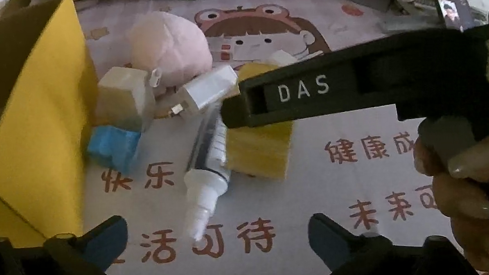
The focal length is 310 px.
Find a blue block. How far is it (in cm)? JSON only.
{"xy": [114, 144], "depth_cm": 24.7}
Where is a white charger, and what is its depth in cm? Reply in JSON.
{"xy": [206, 87], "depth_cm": 25.5}
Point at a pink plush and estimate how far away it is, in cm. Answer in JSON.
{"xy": [169, 46], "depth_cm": 26.4}
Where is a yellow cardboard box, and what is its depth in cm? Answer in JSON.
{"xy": [26, 124], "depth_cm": 15.8}
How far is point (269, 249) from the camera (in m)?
0.21
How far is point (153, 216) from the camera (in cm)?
22.8
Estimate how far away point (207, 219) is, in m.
0.21
